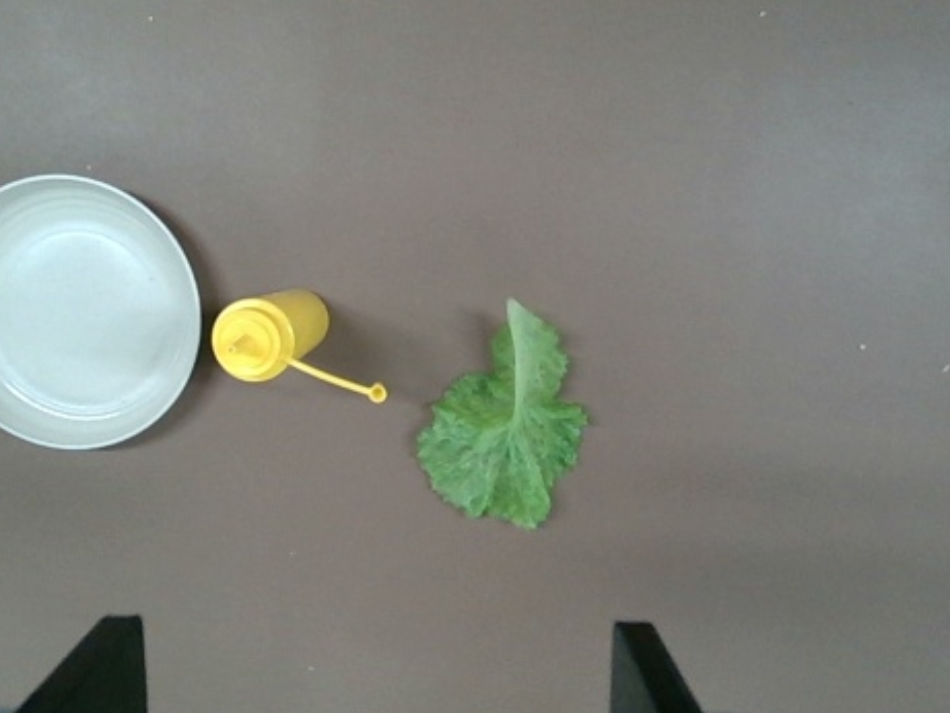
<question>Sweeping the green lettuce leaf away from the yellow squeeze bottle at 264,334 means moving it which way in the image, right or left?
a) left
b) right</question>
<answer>b)</answer>
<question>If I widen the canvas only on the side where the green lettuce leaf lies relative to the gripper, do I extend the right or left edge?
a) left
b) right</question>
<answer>b)</answer>
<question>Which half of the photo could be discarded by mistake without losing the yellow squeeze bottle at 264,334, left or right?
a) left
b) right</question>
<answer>b)</answer>
